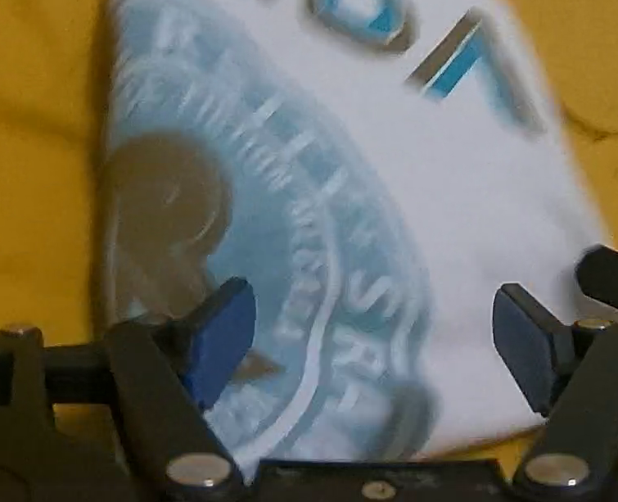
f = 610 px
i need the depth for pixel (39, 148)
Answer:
In camera coordinates, pixel (39, 148) has a depth of 16.9 cm.
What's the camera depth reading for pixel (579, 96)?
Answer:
Pixel (579, 96) sits 41.0 cm from the camera.
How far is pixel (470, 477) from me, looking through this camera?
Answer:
Seen from the camera, pixel (470, 477) lies at a depth of 6.6 cm.
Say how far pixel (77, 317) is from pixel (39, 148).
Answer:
The distance separating pixel (77, 317) and pixel (39, 148) is roughly 5.2 cm.
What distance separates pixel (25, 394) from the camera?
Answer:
Pixel (25, 394) sits 8.0 cm from the camera.
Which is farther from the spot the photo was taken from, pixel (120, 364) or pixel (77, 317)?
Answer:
From the camera's viewpoint, the farther of pixel (120, 364) and pixel (77, 317) is pixel (77, 317).
